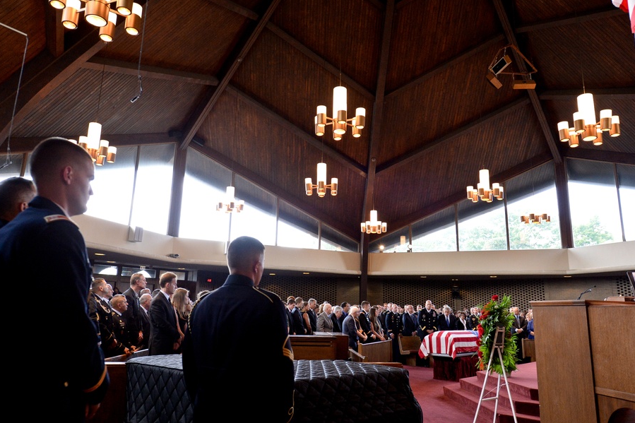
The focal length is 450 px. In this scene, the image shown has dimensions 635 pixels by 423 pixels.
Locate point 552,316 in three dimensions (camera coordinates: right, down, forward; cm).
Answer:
(160, 72, 308)

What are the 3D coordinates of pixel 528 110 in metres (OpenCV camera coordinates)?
(5.54, -2.65, 11.79)

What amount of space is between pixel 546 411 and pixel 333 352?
1.88 metres

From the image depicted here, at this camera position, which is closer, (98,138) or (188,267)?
(98,138)

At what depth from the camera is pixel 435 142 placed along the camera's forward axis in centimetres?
1196

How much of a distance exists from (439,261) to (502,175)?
3.20 metres

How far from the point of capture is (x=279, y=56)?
10.2 m

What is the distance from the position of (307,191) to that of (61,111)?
15.8 ft

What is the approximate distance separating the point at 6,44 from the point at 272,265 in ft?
27.6

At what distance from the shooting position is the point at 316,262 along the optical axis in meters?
13.5

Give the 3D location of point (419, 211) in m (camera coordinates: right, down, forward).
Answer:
(3.18, 0.00, 14.02)

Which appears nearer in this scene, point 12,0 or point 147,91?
point 12,0

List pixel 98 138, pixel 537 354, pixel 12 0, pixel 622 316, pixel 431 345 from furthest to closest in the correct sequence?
pixel 431 345 → pixel 98 138 → pixel 12 0 → pixel 537 354 → pixel 622 316

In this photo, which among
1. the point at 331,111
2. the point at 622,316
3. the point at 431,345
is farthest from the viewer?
the point at 331,111

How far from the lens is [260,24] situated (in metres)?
9.09

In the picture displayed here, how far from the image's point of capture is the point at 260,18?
29.7 ft

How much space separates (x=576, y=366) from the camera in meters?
2.83

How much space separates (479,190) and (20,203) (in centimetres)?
909

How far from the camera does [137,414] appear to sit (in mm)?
2268

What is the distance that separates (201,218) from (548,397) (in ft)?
35.2

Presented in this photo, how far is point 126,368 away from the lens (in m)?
2.49

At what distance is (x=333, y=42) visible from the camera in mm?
9757

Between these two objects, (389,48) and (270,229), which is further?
(270,229)
